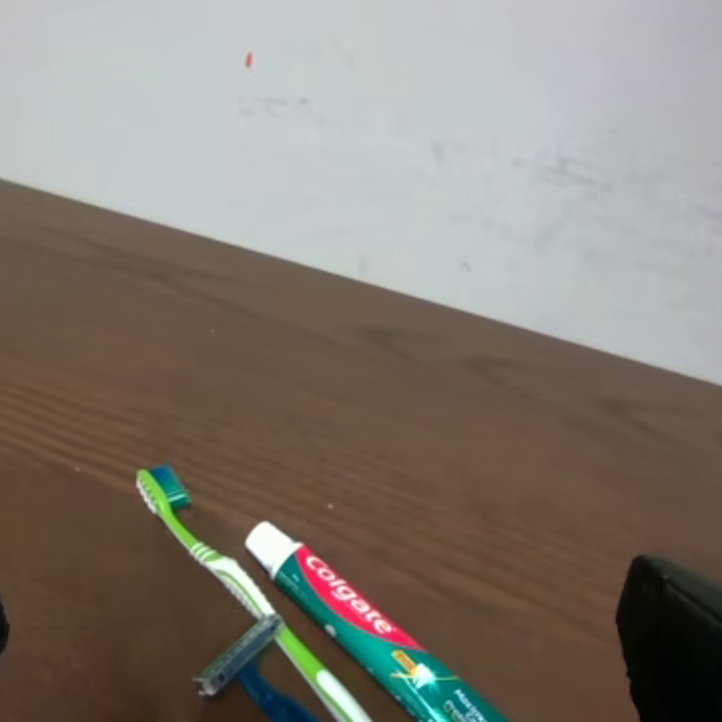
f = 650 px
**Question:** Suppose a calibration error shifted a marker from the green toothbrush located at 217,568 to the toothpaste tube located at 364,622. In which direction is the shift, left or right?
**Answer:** right

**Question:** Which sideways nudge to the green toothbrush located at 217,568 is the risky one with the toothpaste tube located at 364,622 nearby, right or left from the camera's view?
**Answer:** right

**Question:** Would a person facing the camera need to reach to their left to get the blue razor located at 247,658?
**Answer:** no

